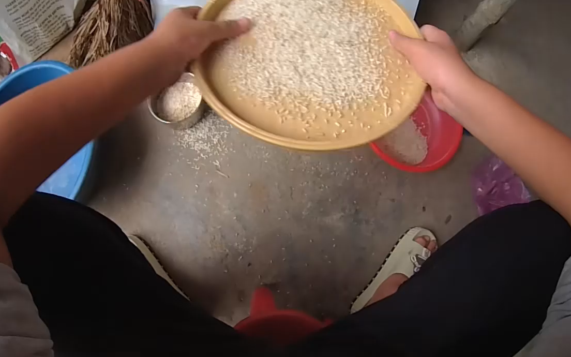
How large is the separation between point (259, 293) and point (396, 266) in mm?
288

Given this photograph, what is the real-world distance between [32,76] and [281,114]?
2.098 feet

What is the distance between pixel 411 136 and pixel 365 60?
16.95 inches

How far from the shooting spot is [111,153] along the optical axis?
0.647 m

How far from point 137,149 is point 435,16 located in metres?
0.927

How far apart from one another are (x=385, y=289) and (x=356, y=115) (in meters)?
0.422

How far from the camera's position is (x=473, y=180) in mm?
721

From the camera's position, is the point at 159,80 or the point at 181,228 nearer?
the point at 159,80

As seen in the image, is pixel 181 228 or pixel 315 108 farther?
pixel 181 228

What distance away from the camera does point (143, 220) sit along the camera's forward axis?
65.1 centimetres

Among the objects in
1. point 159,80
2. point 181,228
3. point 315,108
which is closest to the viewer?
point 159,80

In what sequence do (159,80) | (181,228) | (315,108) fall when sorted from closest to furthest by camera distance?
1. (159,80)
2. (315,108)
3. (181,228)

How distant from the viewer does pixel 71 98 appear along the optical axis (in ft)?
0.685

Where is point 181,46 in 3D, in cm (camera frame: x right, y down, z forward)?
(-10.0, -12.8, 27.9)

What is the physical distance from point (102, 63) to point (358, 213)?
1.911 feet

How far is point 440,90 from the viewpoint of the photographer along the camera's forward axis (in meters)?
0.285

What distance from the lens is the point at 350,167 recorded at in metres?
0.703

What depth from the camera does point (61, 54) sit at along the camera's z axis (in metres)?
0.666

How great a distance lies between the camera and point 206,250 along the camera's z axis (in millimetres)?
649

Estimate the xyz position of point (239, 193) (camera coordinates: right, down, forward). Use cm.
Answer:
(-9.9, 3.3, 67.7)

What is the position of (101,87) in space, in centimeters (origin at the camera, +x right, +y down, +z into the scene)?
(-15.5, -7.5, 22.8)

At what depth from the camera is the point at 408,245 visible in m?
0.635
